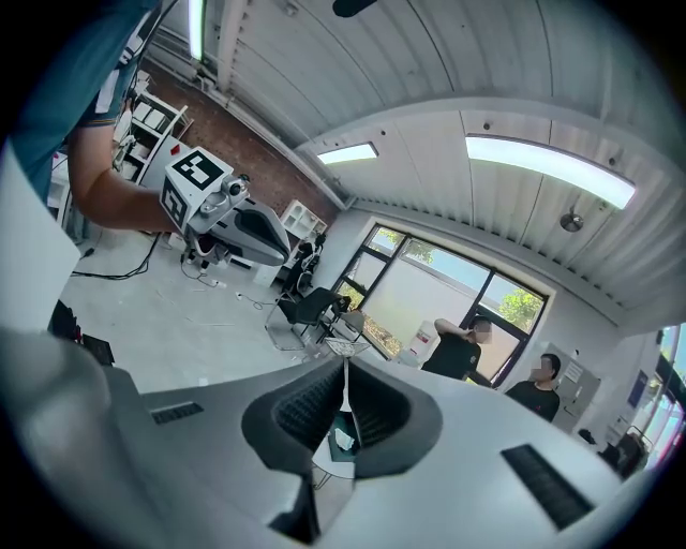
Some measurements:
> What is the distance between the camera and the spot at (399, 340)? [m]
About 2.809 m from the camera.
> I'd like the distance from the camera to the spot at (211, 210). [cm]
16.2 cm from the camera.
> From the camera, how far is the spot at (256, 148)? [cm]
268.8 cm.
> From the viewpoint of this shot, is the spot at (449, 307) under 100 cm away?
No
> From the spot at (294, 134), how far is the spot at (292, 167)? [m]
0.869 m or so.
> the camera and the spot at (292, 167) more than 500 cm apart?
No
